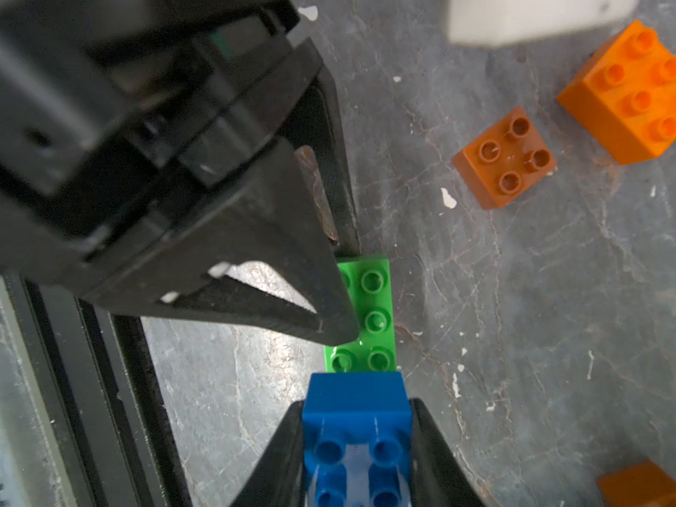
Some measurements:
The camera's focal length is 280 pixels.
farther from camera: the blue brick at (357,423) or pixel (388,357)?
pixel (388,357)
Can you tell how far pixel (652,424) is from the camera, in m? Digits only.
0.147
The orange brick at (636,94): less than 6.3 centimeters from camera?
no
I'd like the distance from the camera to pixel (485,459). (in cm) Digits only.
16.0
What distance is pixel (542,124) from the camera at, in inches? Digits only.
5.6
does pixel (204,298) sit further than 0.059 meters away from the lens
yes
